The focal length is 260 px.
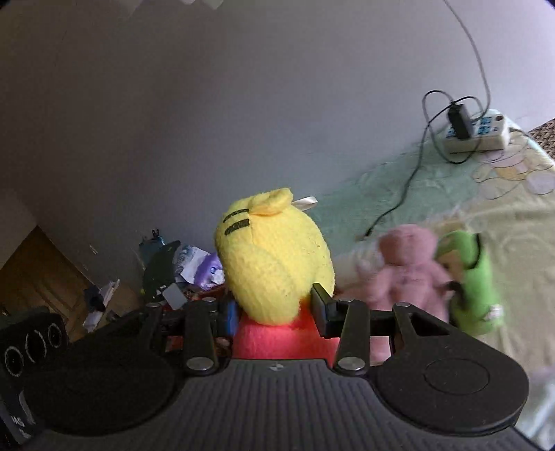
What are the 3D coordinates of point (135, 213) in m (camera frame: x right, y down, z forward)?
(-0.689, -0.056, 1.116)

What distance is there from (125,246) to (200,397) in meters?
1.603

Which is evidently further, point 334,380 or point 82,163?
point 82,163

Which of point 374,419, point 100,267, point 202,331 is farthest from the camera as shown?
point 100,267

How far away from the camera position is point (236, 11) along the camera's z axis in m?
0.471

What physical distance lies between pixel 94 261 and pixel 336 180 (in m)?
1.996

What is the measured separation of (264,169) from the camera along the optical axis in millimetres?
773

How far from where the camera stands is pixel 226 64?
0.577m

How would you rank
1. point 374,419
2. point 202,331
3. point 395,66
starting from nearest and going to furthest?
point 374,419 → point 202,331 → point 395,66

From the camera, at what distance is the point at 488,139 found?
13.87 inches

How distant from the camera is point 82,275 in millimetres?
2145

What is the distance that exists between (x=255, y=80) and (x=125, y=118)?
1.743 ft

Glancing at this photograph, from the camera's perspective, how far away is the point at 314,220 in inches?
27.30

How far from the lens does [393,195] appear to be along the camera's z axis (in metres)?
0.522

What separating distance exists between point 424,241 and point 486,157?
1.015ft

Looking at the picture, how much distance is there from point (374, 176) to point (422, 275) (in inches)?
17.60

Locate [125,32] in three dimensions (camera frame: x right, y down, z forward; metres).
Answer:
(-0.488, -0.617, 0.538)

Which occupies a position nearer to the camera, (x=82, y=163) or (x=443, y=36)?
(x=443, y=36)

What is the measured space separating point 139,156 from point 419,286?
99.1 centimetres

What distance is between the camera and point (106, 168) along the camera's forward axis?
971 mm

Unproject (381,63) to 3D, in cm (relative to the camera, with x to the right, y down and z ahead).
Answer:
(24.2, -37.7, 48.0)

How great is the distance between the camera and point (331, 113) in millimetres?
603

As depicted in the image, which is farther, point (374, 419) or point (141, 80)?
point (141, 80)
